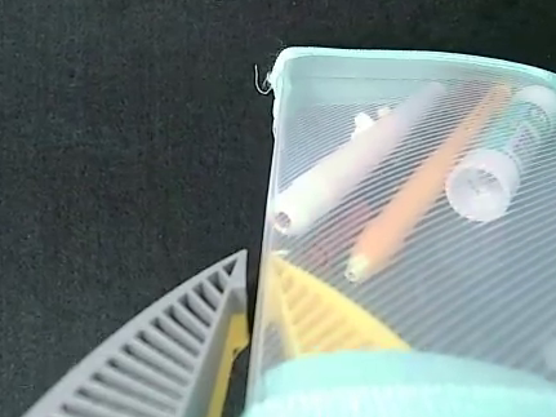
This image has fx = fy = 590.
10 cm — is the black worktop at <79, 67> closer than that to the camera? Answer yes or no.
no
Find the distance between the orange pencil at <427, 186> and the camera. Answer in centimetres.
21.9 cm
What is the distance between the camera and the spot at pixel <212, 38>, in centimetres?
25.5 cm
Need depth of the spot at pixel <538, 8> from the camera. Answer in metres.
0.252 m
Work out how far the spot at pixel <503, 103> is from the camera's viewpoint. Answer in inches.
9.2 in
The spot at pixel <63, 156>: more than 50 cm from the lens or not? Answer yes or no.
no
